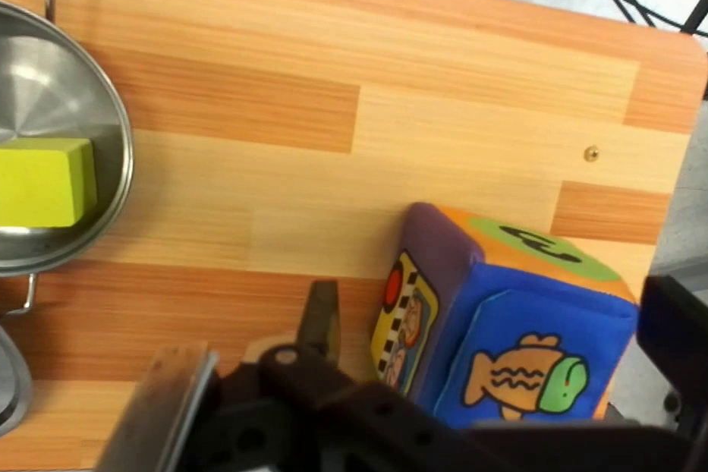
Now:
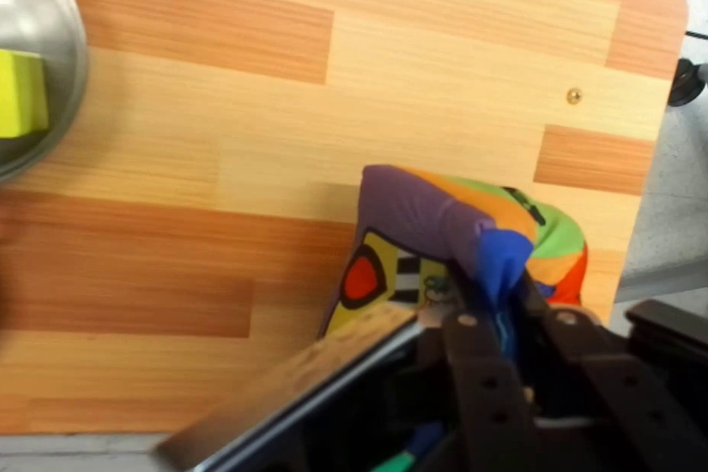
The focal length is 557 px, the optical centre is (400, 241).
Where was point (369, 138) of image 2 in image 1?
[392, 201]
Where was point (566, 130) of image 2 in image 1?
[583, 186]
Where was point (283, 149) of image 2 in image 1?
[311, 213]
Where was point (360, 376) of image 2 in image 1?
on the gripper
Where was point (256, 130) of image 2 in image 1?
[286, 197]
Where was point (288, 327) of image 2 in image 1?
hidden
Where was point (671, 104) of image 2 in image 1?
[701, 99]
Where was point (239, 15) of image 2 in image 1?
[270, 94]
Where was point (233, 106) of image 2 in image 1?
[265, 177]
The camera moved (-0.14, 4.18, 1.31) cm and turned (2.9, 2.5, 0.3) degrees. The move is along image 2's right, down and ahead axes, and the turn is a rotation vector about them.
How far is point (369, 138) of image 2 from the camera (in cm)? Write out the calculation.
Same point in image 1: (392, 201)
Lens distortion: small
With the camera's turn undone = (392, 201) rotated by (-2.9, -2.5, -0.3) degrees = (368, 229)
Disparity in y = 229 - 138 = 91 px
Pixels from centre = 229 - 241 = -12 px
Depth = (focal length * move down - pixels from centre * move ahead) / disparity = (557 * 4.18 - (-12) * 1.31) / 91 = (2328.26 - (-15.72)) / 91 = 2343.98 / 91 = 25.8 cm
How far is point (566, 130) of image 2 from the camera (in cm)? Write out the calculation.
Same point in image 1: (583, 186)
Lens distortion: small
With the camera's turn undone = (583, 186) rotated by (-2.9, -2.5, -0.3) degrees = (556, 214)
Disparity in y = 214 - 130 = 84 px
Pixels from centre = 214 - 241 = -27 px
Depth = (focal length * move down - pixels from centre * move ahead) / disparity = (557 * 4.18 - (-27) * 1.31) / 84 = (2328.26 - (-35.37)) / 84 = 2363.63 / 84 = 28.1 cm
